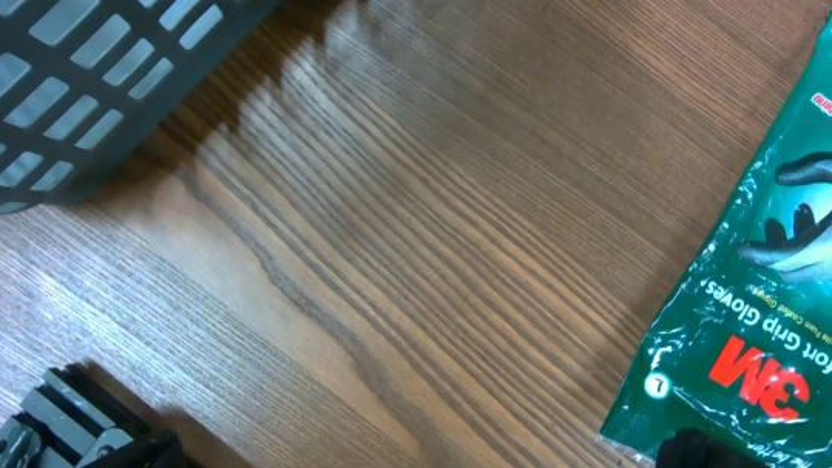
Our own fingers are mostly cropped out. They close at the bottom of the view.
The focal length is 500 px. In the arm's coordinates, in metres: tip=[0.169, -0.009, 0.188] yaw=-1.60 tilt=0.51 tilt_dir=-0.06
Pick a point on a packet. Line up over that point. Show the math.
Packet: pixel (784, 326)
Spot straight below the gripper: (422, 353)
Error right in the image ≈ 0.209 m
Error up in the image ≈ 0.017 m
Image right, in the arm's axes = (cos(yaw), sin(yaw)) = (cos(-1.60), sin(-1.60)) = (-0.029, -1.000)
Image up, in the arm's axes = (-sin(yaw), cos(yaw)) = (1.000, -0.029)
Move = error right × image right + error up × image up = 0.209 × (-0.029, -1.000) + 0.017 × (1.000, -0.029) = (0.011, -0.209) m
Target = tip + move = (0.169, -0.009) + (0.011, -0.209) = (0.180, -0.218) m
Distance to move = √(0.011² + (-0.209)²) = 0.209 m
Lined up to begin with (within 0.02 m)? 0.209 ≥ 0.02, so no
